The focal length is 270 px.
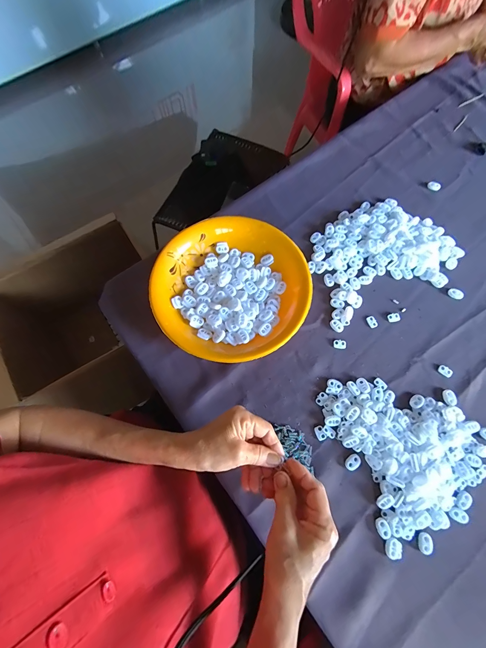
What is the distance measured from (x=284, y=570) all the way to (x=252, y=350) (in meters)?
0.236

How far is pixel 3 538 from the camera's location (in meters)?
0.174

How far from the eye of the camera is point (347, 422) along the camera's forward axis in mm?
374

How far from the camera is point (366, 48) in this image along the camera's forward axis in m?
0.571

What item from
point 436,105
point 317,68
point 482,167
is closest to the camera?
point 482,167

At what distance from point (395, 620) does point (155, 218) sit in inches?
33.37

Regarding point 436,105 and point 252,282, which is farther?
point 436,105

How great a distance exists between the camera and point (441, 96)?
0.616 m

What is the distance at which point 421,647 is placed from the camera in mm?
307

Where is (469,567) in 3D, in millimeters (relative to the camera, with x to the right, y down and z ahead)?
(277, 299, 328)

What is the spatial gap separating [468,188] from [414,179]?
0.101 metres

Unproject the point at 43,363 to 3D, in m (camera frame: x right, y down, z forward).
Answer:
(-0.894, 0.179, 1.203)

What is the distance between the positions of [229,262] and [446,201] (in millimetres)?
439

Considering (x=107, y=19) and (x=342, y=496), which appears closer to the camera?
(x=342, y=496)

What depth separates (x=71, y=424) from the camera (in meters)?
0.311

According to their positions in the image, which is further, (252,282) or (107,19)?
(107,19)

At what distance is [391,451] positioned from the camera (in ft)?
1.161

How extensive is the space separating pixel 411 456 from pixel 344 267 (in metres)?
0.297

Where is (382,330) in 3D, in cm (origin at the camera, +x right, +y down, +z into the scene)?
(22.2, 1.0, 42.8)

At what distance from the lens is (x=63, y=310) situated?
111.1 cm

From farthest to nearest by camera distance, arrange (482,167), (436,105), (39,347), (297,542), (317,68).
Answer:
(39,347), (317,68), (436,105), (482,167), (297,542)

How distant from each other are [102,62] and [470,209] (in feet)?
7.636

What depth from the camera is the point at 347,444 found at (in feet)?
1.203
